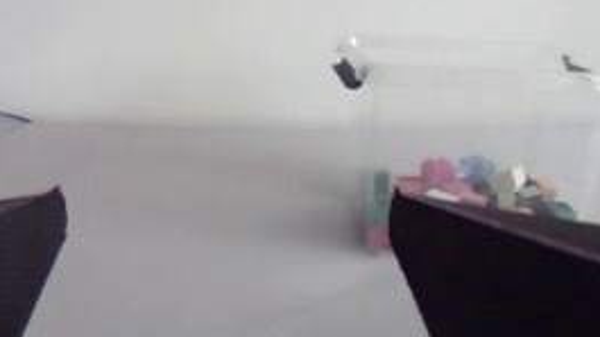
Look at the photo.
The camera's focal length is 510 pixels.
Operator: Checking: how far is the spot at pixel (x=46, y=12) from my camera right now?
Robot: approximately 27.9 inches
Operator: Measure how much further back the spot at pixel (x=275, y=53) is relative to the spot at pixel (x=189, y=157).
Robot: approximately 4.4 inches
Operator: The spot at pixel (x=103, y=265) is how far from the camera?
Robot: approximately 16.4 inches
